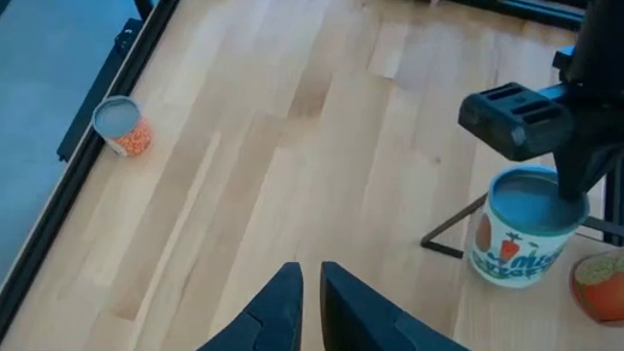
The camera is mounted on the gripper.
How much more must the gripper move forward for its fingers to be level with the carrot-label can @ (611, 277)? Tell me briefly. Approximately 18.8 cm.
how much left or right till im lined up with the carrot-label can @ (611, 277)
Tell me briefly. Should be 27.3 cm to the right.
